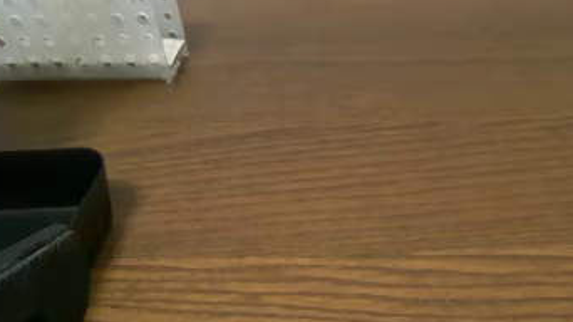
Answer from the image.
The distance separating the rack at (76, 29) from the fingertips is 43.2 cm.
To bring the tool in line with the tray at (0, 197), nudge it left.
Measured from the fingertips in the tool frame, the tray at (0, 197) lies 22.8 cm to the left, 15.1 cm down and 19.9 cm forward.
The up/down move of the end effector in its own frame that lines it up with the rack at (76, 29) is 9.7 cm down.
